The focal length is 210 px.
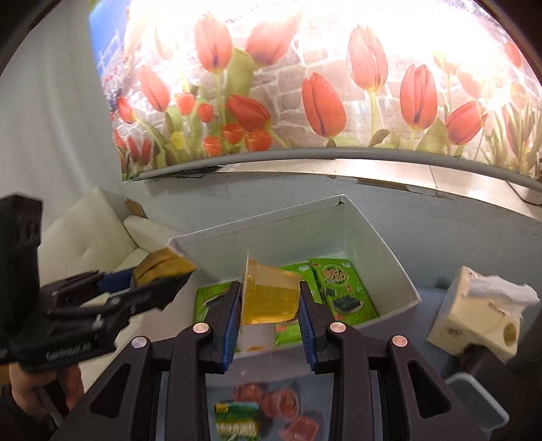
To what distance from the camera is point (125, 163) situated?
1.914ft

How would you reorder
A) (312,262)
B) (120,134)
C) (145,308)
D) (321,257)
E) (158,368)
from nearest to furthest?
(158,368), (145,308), (312,262), (321,257), (120,134)

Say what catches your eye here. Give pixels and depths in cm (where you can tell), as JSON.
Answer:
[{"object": "white box", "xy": [383, 251], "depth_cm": 21.0}, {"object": "grey-rimmed container", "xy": [478, 407]}, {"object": "yellow jelly cup", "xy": [271, 295], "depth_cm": 10.2}, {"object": "green packet", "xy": [237, 421]}, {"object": "tissue box", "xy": [481, 319]}]

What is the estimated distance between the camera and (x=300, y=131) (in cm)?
29.7

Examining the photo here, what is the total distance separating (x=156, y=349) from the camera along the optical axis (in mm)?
67

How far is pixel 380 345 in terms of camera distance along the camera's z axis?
69mm

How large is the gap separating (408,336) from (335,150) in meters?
0.293

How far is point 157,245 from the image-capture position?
0.829 metres

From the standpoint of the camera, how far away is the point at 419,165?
30.7cm

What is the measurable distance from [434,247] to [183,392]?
1.361ft

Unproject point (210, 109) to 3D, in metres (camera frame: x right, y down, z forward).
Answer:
(-0.107, -0.235, 0.333)

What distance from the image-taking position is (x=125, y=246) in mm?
1034

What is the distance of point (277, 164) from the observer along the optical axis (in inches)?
16.68

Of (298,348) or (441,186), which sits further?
(441,186)

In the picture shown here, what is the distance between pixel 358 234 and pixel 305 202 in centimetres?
15.4

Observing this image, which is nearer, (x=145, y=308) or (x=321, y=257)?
(x=145, y=308)

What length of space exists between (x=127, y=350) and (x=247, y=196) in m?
0.451

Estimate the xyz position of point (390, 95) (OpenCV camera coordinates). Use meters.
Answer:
(0.166, -0.186, 0.196)
